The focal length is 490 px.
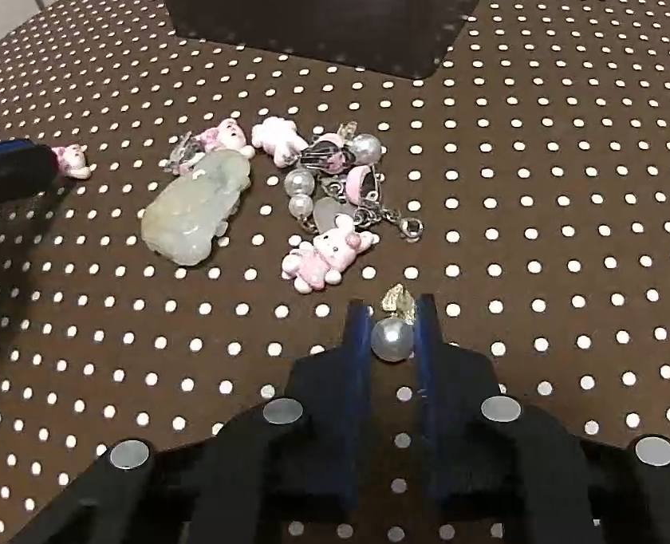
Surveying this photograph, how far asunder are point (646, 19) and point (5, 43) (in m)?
0.420

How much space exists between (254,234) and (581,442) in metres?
0.115

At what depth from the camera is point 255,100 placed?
190 mm

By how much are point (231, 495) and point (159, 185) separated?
13.6 cm

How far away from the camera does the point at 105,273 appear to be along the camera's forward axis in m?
0.157

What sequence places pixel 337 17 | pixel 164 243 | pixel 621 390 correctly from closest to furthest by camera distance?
pixel 621 390, pixel 164 243, pixel 337 17

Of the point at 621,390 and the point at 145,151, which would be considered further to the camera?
the point at 145,151

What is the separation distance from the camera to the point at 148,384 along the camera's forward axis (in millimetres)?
135

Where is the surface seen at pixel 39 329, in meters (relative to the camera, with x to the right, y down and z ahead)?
(-0.103, 0.024, 0.150)

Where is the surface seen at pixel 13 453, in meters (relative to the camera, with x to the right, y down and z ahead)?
(-0.105, 0.062, 0.128)

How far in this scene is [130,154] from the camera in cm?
18.5

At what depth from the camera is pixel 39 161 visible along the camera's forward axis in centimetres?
15.9

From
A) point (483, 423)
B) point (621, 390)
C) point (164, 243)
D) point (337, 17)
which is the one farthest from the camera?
point (337, 17)

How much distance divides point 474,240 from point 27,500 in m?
0.162

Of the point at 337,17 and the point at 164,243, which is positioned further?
the point at 337,17

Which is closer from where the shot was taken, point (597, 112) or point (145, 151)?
point (597, 112)

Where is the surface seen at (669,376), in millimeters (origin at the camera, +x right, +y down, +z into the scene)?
(88, 32, 109)

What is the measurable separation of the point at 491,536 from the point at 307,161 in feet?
0.396

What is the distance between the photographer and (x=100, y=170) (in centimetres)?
18.4

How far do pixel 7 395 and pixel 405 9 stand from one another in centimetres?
19.4

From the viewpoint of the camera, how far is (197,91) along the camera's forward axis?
0.654 feet

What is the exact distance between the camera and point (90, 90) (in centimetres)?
21.6

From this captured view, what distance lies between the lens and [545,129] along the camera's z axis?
0.519 ft
